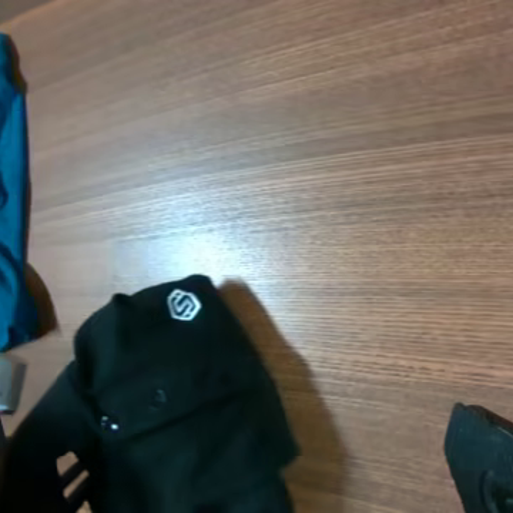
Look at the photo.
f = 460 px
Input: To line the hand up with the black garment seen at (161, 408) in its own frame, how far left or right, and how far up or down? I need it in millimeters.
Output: left by 42 mm, down by 117 mm
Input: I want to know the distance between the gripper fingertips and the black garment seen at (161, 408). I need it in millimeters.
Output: 180 mm
